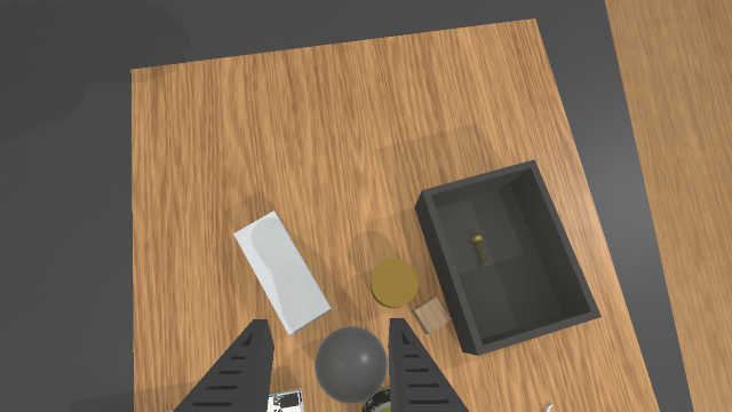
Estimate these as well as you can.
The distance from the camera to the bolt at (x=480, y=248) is 15 inches.
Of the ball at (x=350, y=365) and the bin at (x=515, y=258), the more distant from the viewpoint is the bin.
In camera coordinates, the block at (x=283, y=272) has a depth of 14 inches.
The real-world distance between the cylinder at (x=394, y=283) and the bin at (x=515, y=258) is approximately 5 inches.
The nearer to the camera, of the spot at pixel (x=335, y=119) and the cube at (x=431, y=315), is the cube at (x=431, y=315).
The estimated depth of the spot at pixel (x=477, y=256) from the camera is 15 inches.
